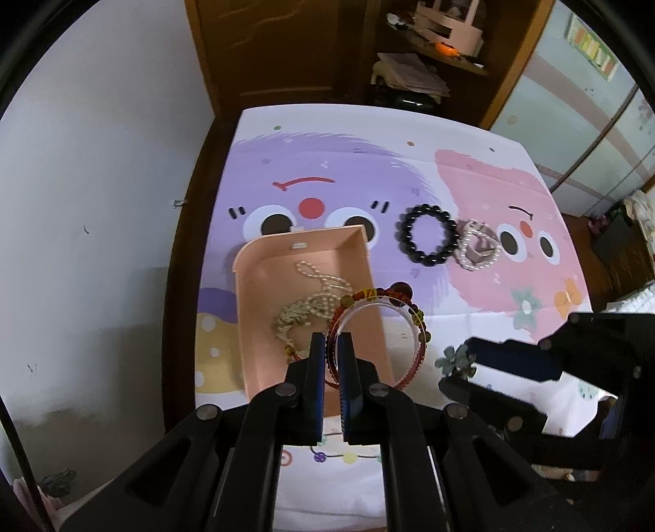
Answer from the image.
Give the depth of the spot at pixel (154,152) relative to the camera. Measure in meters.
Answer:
Roughly 0.694 m
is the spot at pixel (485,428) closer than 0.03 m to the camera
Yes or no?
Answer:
No
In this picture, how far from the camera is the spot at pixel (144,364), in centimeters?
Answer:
Roughly 65.4 cm
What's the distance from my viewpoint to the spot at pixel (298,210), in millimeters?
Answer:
Roughly 307 mm
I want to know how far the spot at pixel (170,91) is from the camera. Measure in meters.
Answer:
Roughly 0.682 m
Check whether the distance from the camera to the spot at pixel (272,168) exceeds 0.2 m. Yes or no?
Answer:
Yes
